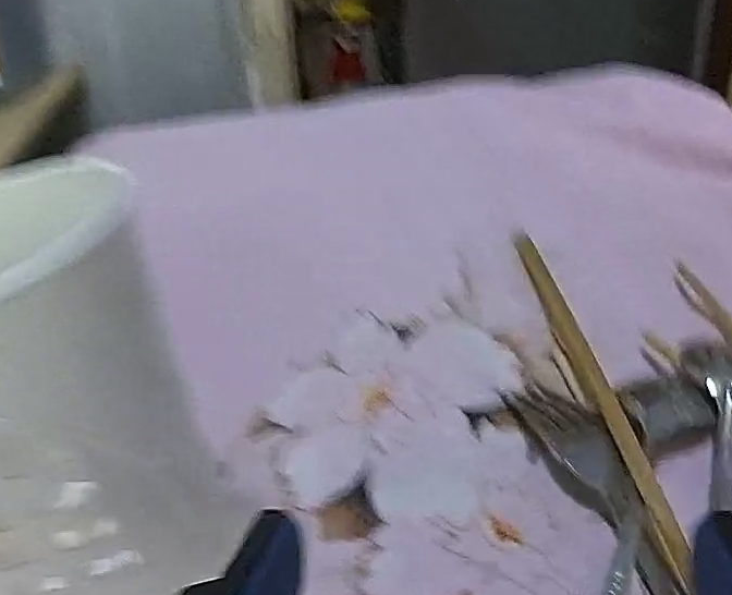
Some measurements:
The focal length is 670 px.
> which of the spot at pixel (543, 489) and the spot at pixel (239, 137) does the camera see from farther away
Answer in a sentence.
Of the pair the spot at pixel (543, 489) and the spot at pixel (239, 137), the one farther out is the spot at pixel (239, 137).
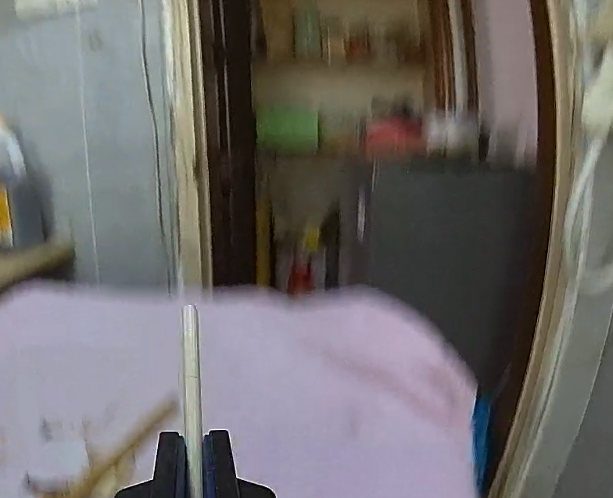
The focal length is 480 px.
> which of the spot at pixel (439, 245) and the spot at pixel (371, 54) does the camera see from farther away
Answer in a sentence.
Of the pair the spot at pixel (439, 245) and the spot at pixel (371, 54), the one farther out is the spot at pixel (371, 54).
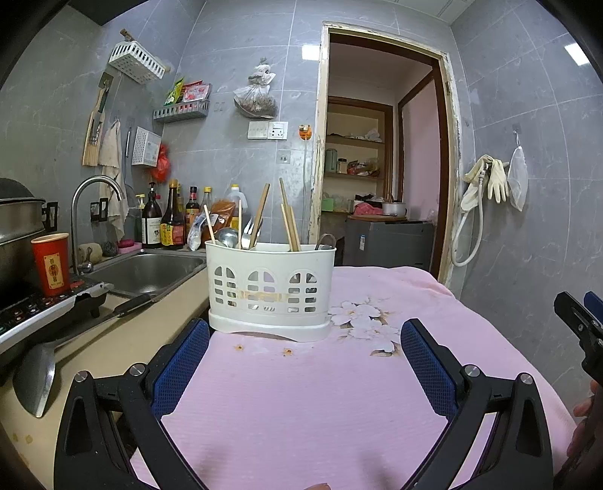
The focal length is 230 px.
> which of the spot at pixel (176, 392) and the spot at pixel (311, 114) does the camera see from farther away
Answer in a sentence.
Of the pair the spot at pixel (176, 392) and the spot at pixel (311, 114), the one farther out is the spot at pixel (311, 114).
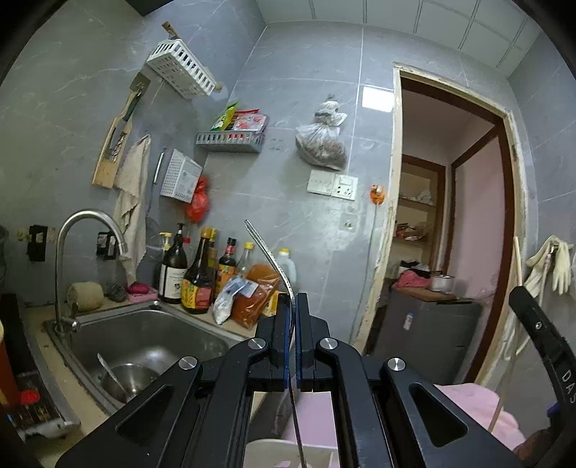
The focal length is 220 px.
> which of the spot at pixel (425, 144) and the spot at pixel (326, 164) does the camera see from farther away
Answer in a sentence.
Of the pair the spot at pixel (425, 144) and the spot at pixel (326, 164), the one farther out is the spot at pixel (425, 144).
